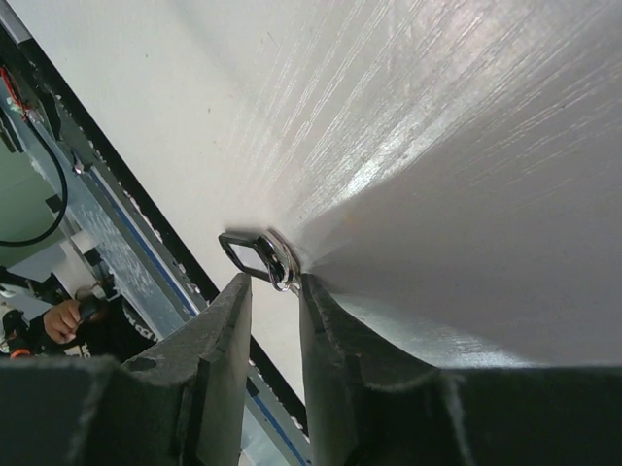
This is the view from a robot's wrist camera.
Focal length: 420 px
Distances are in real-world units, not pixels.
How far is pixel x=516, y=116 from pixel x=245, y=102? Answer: About 74 mm.
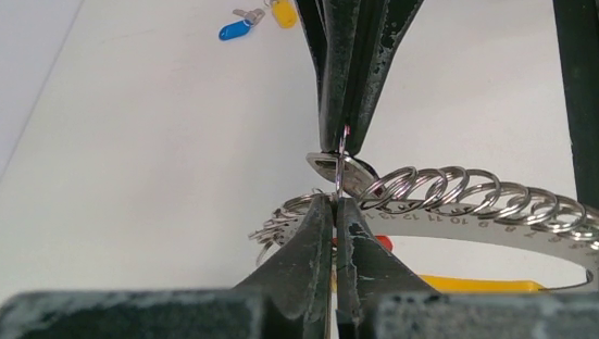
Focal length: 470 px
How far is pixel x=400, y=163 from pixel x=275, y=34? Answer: About 245 mm.
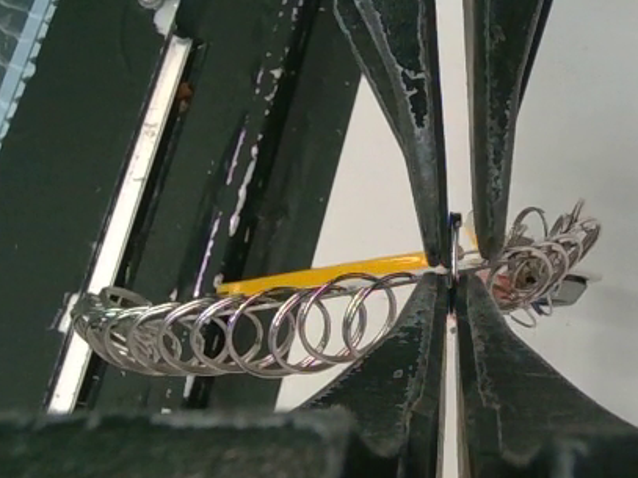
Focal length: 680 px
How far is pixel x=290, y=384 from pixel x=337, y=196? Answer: About 97 mm.
